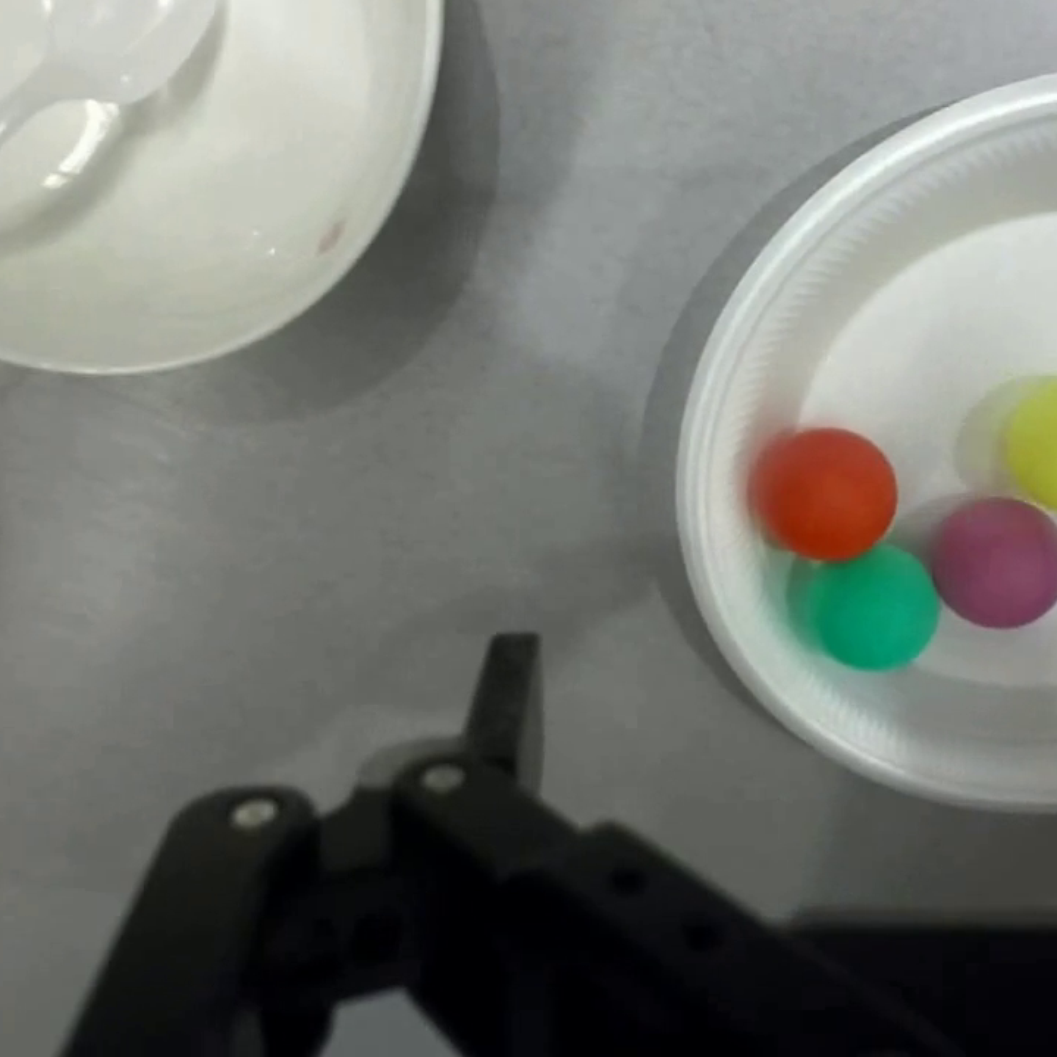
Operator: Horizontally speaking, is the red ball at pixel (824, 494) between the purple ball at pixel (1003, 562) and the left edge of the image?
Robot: Yes
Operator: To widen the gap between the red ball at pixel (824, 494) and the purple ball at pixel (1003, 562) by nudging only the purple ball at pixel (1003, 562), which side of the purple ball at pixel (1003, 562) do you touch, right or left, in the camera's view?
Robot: Left
